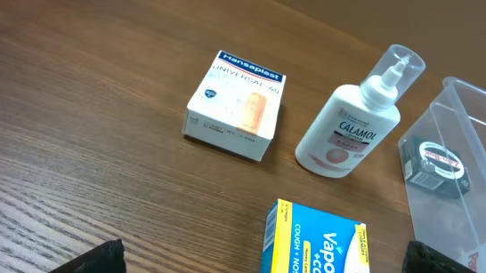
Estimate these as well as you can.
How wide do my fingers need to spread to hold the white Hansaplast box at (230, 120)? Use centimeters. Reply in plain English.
The white Hansaplast box at (230, 120) is roughly 7.8 cm across.

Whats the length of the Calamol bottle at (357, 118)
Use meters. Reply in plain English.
The actual length of the Calamol bottle at (357, 118) is close to 0.139 m.

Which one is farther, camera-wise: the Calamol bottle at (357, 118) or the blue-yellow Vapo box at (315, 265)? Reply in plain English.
Comparing the blue-yellow Vapo box at (315, 265) and the Calamol bottle at (357, 118), the more distant object is the Calamol bottle.

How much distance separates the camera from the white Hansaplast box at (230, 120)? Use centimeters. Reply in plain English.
The z-distance from the camera to the white Hansaplast box at (230, 120) is 25.5 cm.

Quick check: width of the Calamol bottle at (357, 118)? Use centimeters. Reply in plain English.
A gripper closing on the Calamol bottle at (357, 118) needs an opening of about 5.9 cm.

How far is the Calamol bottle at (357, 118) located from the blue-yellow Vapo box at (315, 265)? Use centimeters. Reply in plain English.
The estimated distance from the blue-yellow Vapo box at (315, 265) to the Calamol bottle at (357, 118) is 12.1 cm.

